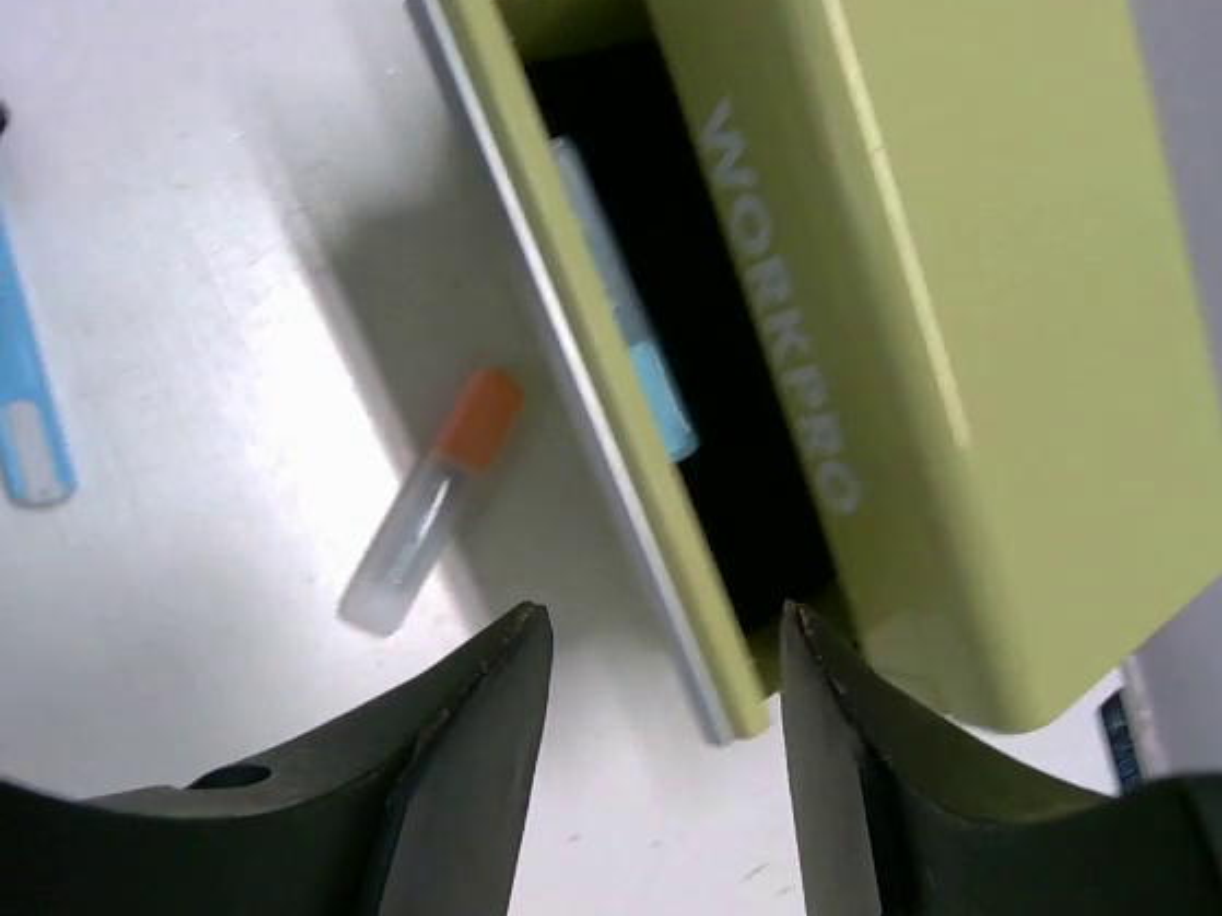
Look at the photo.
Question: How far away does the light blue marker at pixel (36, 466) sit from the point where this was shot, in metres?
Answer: 0.286 metres

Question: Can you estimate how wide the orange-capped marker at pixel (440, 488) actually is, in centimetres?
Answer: 2.5 centimetres

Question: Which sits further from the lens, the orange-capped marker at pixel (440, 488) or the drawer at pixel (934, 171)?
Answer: The orange-capped marker

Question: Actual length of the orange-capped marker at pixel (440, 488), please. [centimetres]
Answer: 12.0 centimetres

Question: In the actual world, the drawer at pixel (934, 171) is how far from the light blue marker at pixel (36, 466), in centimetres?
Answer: 30.3 centimetres

